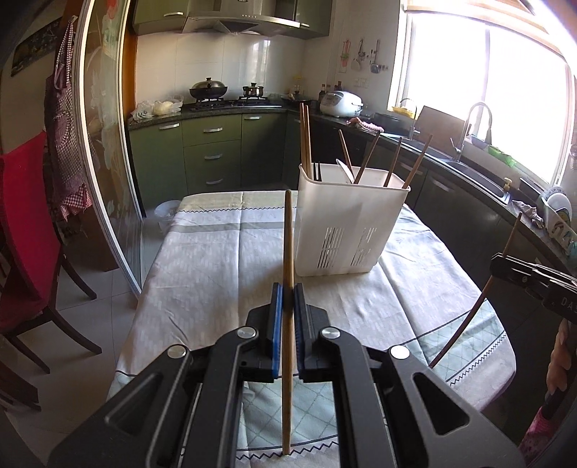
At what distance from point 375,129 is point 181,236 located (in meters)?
1.21

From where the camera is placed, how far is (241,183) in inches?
73.73

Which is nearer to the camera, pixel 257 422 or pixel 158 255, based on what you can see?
pixel 257 422

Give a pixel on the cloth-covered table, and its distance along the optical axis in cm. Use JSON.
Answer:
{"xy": [216, 252], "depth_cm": 35.8}

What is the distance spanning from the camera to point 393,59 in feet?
3.78

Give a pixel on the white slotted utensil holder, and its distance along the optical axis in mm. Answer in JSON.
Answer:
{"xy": [346, 230], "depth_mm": 281}

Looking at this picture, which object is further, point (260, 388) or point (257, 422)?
point (260, 388)

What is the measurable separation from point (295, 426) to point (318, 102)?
6.794 ft

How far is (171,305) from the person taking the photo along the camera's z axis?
264 mm

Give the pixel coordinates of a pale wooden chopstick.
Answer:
(287, 252)

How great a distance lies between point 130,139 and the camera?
1.17 metres

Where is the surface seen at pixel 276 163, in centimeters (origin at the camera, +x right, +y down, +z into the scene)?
(-8.9, -65.1, 192.4)

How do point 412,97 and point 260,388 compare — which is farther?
point 412,97

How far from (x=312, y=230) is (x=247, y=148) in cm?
162.3

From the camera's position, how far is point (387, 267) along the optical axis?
0.36 metres

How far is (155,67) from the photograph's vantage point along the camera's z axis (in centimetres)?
125.2

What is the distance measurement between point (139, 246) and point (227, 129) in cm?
106.0

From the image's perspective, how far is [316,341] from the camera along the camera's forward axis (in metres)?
0.08

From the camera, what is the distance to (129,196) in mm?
1193

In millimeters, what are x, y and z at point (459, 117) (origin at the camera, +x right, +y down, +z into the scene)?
(1183, -810, 1006)
